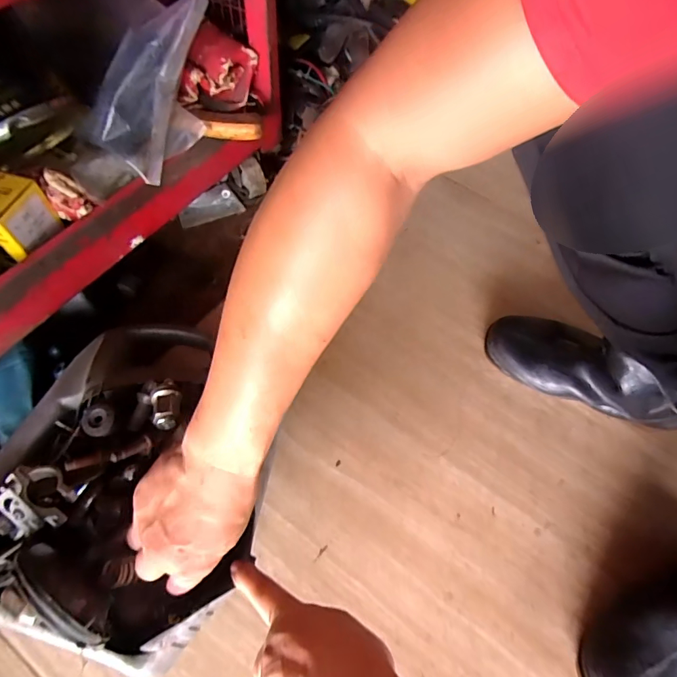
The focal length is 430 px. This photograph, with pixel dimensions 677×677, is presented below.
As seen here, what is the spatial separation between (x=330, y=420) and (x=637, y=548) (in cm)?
36.1

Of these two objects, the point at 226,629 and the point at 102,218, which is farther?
the point at 102,218

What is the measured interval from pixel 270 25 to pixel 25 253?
0.369 meters

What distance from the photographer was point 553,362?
20.14 inches

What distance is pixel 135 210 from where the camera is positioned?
470 millimetres

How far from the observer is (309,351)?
28.4 centimetres

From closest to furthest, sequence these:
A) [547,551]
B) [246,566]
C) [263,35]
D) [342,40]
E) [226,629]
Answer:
[246,566], [226,629], [547,551], [263,35], [342,40]

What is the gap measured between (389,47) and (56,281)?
39.3 centimetres

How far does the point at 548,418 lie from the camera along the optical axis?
20.74 inches

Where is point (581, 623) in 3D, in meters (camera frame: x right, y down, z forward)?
(0.240, 0.281, 0.423)

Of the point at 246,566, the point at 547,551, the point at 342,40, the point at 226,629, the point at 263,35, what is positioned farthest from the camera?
the point at 342,40

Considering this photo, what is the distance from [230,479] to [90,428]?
0.534ft

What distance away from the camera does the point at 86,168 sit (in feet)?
1.526

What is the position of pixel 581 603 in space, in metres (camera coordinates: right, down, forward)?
(0.244, 0.266, 0.431)

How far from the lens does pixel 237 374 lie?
0.276 meters

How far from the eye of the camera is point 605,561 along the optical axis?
1.493ft

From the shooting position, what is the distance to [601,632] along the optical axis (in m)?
0.399

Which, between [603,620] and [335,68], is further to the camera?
[335,68]

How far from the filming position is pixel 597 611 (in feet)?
1.403

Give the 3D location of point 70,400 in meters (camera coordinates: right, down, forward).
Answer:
(-0.271, 0.063, 0.434)

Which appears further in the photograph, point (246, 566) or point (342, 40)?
point (342, 40)

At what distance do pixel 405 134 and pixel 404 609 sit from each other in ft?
1.380
